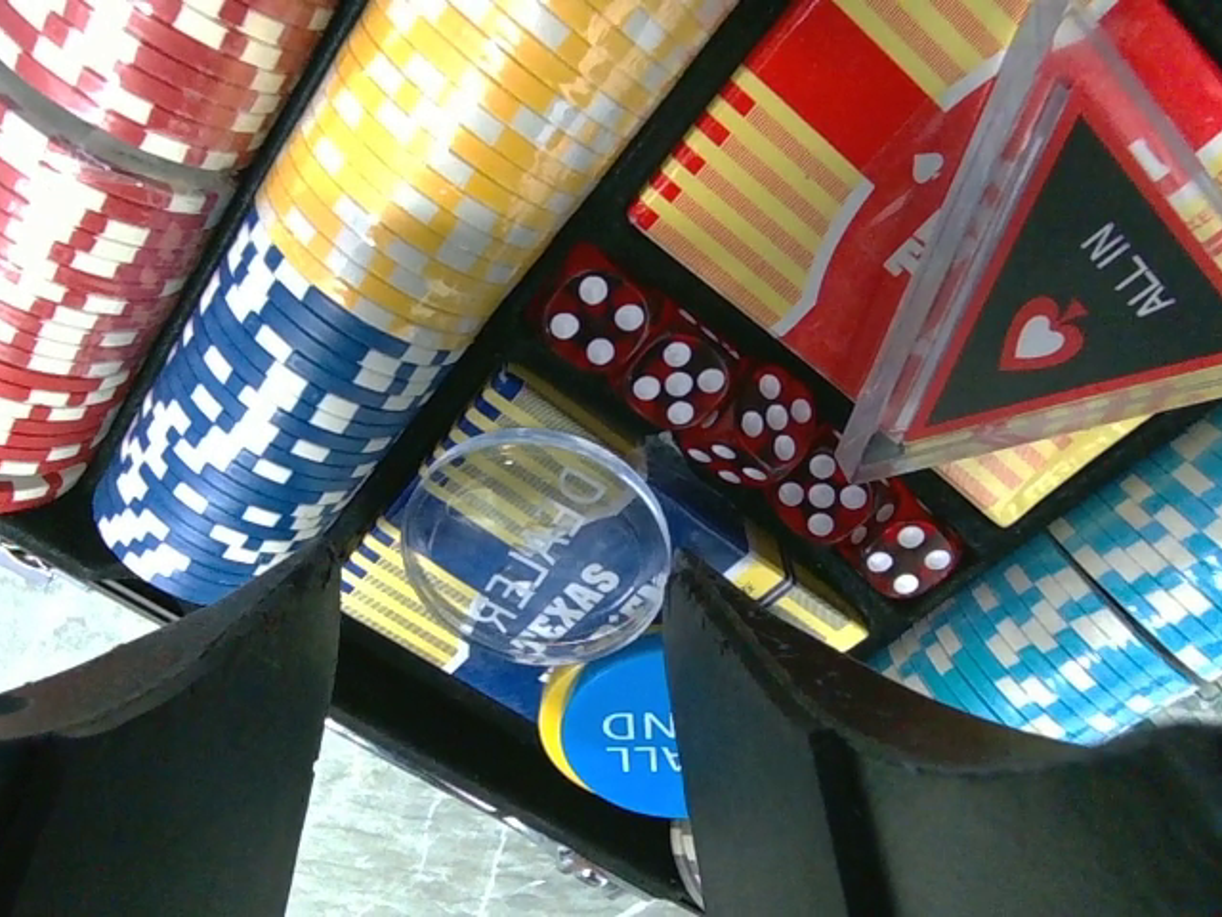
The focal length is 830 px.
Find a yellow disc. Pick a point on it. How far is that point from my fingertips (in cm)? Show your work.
Where the fingertips would meet: pixel (502, 560), depth ~ 14.9 cm
Yellow disc: pixel (434, 125), depth ~ 10.3 cm
Forward = object depth - fingertip depth = 10.3 - 14.9 = -4.6 cm
Right of the fingertips ~ -0.7 cm
Down from the fingertips ~ -6.0 cm
Distance = sqrt(forward**2 + right**2 + down**2) = sqrt((-4.6)**2 + (-0.7)**2 + (-6.0)**2) = 7.6 cm
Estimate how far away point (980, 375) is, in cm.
12.4
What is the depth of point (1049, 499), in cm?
14.8
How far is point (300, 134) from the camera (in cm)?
11.3
